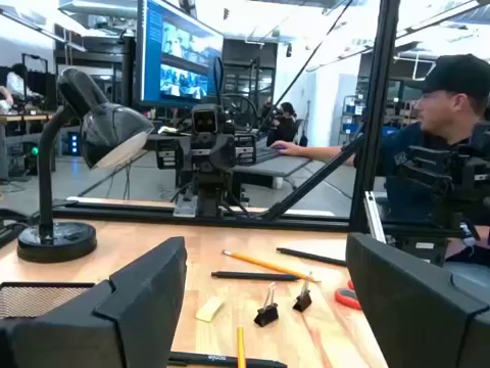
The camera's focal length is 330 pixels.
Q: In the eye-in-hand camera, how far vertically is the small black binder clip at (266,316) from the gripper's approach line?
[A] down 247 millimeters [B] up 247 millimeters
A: A
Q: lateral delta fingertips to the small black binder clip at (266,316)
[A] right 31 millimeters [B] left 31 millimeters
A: A
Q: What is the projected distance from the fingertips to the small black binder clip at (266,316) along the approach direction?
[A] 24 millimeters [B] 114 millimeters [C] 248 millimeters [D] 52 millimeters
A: C
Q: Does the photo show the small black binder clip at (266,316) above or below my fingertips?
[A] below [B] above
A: A
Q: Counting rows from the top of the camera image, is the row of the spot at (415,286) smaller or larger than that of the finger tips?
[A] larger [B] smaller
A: A
